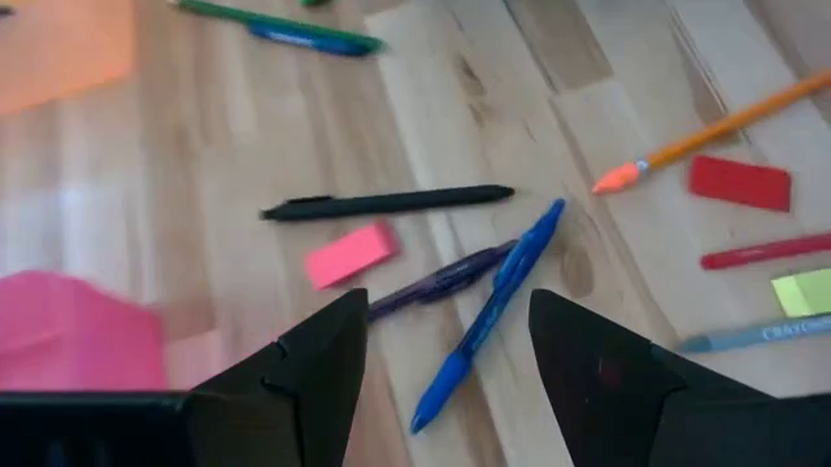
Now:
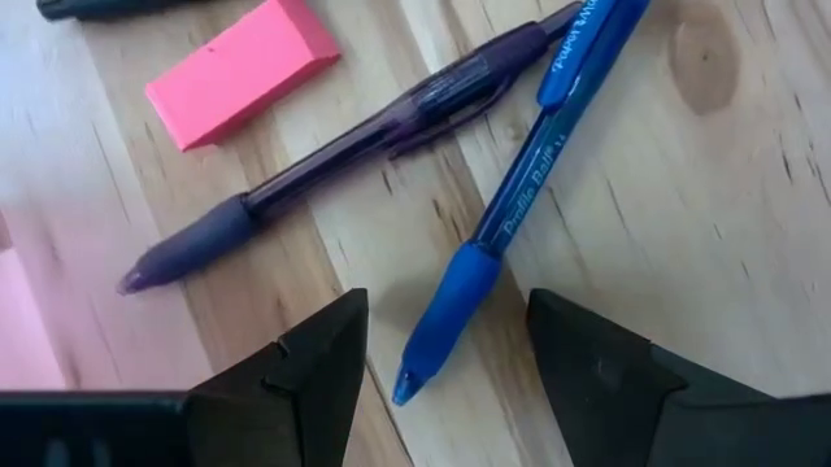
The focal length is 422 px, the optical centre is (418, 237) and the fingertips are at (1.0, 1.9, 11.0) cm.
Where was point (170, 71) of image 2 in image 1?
[319, 252]
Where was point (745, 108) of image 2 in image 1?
[597, 297]
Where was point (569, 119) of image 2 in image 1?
[506, 297]
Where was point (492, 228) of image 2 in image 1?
[466, 345]
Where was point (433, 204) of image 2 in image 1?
[439, 329]
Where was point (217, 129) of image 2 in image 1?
[335, 282]
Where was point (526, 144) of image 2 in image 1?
[486, 306]
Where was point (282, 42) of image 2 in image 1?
[371, 245]
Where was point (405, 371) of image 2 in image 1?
[418, 416]
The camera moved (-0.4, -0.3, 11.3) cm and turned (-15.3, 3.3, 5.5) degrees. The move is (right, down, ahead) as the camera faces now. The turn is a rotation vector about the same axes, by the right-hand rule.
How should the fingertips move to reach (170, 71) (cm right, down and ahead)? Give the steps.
Same point in image 1: (319, 252)
Lens distortion: small
Corrected for the turn = (319, 252) rotated by (15.3, -3.3, -5.5) degrees = (287, 148)
Parallax in x = 287 - 170 = 117 px
Pixels from centre = 287 - 418 = -131 px
Depth = (focal length * move right - pixels from centre * move ahead) / parallax = (422 * (-0.4) - (-131) * 11.3) / 117 = (-168.8 - (-1480.3)) / 117 = 1311.5 / 117 = 11.2 cm
Right of the camera: about -6.7 cm
Down from the camera: about -4.5 cm
Offset = (right, down, depth) - fingertips = (-6.7, -4.5, 11.2) - (1.0, 1.9, 11.0) = (-7.7, -6.4, 0.2) cm
Is that point where the fingertips would close? no
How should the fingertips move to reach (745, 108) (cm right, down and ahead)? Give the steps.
Same point in image 1: (597, 297)
Lens distortion: small
Corrected for the turn = (597, 297) rotated by (15.3, -3.3, -5.5) degrees = (569, 168)
Parallax in x = 569 - 745 = -176 px
Pixels from centre = 569 - 418 = 151 px
Depth = (focal length * move right - pixels from centre * move ahead) / parallax = (422 * (-0.4) - 151 * 11.3) / (-176) = (-168.8 - 1706.3) / (-176) = -1875.1 / (-176) = 10.7 cm
Right of the camera = (x - centre x) * depth / focal length = (745 - 418) * 10.7 / 422 = 8.3 cm
Down from the camera = (y - centre y) * depth / focal length = (108 - 237) * 10.7 / 422 = -3.3 cm
Offset = (right, down, depth) - fingertips = (8.3, -3.3, 10.7) - (1.0, 1.9, 11.0) = (7.3, -5.2, -0.3) cm
Is that point where the fingertips would close? no
